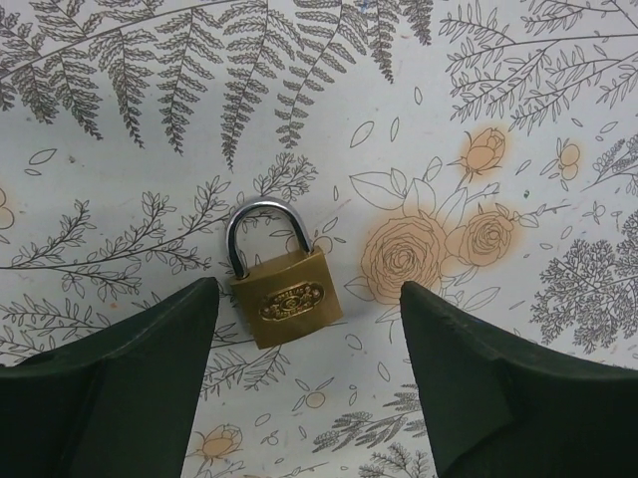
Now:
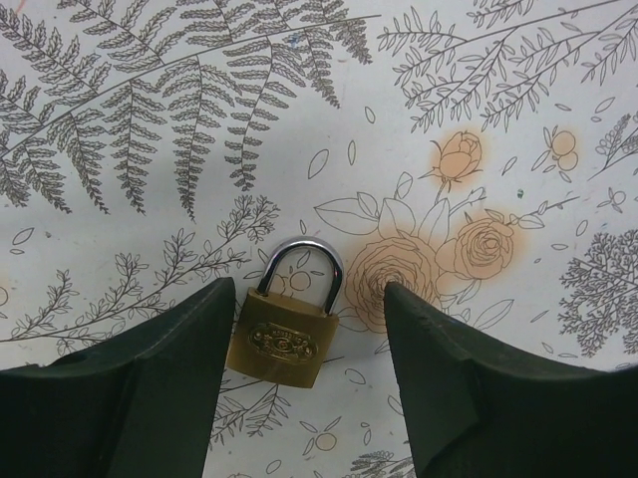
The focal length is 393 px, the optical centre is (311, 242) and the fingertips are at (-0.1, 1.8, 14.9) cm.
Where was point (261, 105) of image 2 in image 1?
[320, 64]
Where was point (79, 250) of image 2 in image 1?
[103, 181]
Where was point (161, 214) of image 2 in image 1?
[199, 158]
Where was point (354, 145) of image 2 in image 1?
[398, 123]
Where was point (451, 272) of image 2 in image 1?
[455, 256]
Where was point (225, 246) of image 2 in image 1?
[258, 201]
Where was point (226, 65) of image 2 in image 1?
[294, 15]
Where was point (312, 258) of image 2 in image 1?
[337, 224]
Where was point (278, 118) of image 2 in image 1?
[334, 81]
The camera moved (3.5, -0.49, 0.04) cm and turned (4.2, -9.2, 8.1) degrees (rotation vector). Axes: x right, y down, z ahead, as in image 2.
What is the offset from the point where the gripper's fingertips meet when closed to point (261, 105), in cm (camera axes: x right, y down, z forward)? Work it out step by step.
Match in image 1: (320, 64)
Lens distortion: small
With the camera's turn undone = (320, 64) rotated by (-4.2, 9.2, -8.1) degrees = (360, 92)
Disparity in x = 360 - 261 = 99 px
Pixels from centre = 360 - 311 = 49 px
Depth = (focal length × move right - pixels from centre × move ahead) / disparity = (393 × 3.5 - 49 × 0.04) / 99 = (1375.5 - 1.96) / 99 = 1373.54 / 99 = 13.9 cm
Right of the camera = (x - centre x) × depth / focal length = (261 - 311) × 13.9 / 393 = -1.8 cm
Down from the camera = (y - centre y) × depth / focal length = (105 - 242) × 13.9 / 393 = -4.8 cm
Offset = (right, down, depth) - fingertips = (-1.8, -4.8, 13.9) - (-0.1, 1.8, 14.9) = (-1.7, -6.6, -1.0) cm
Between the fingers? no
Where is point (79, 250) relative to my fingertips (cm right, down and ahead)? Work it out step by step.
Match in image 1: (103, 181)
Lens distortion: small
With the camera's turn undone = (103, 181) rotated by (-4.2, 9.2, -8.1) degrees = (175, 237)
Disparity in x = 175 - 79 = 96 px
Pixels from centre = 175 - 311 = -136 px
Depth = (focal length × move right - pixels from centre × move ahead) / disparity = (393 × 3.5 - (-136) × 0.04) / 96 = (1375.5 - (-5.44)) / 96 = 1380.94 / 96 = 14.4 cm
Right of the camera = (x - centre x) × depth / focal length = (79 - 311) × 14.4 / 393 = -8.5 cm
Down from the camera = (y - centre y) × depth / focal length = (250 - 242) × 14.4 / 393 = 0.3 cm
Offset = (right, down, depth) - fingertips = (-8.5, 0.3, 14.4) - (-0.1, 1.8, 14.9) = (-8.4, -1.5, -0.5) cm
Between the fingers? no
